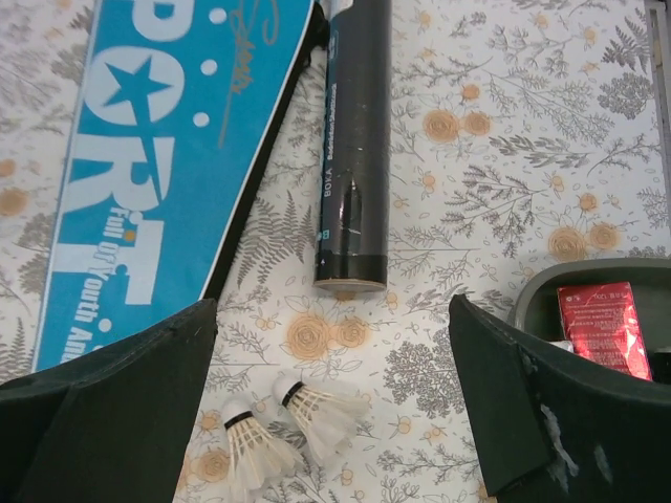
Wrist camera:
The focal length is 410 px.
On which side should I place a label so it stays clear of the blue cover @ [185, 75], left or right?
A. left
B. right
B
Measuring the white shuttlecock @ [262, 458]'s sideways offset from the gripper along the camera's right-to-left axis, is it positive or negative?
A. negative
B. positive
B
